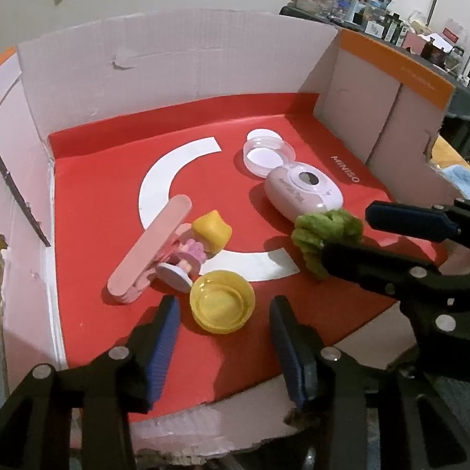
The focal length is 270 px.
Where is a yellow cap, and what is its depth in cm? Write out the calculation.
Position in the image: (222, 299)
Edge pixels: (190, 302), (254, 302)
Size in pixels = 254 - 190 = 64 px
Real size ≈ 3.0 cm
Depth = focal length · real size / size in pixels = 270 · 3.0 / 64 = 12.7 cm
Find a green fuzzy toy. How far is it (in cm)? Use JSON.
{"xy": [315, 229], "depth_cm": 13.6}
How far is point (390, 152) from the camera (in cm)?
19.8
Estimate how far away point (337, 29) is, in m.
0.185
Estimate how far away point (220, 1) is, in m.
0.829
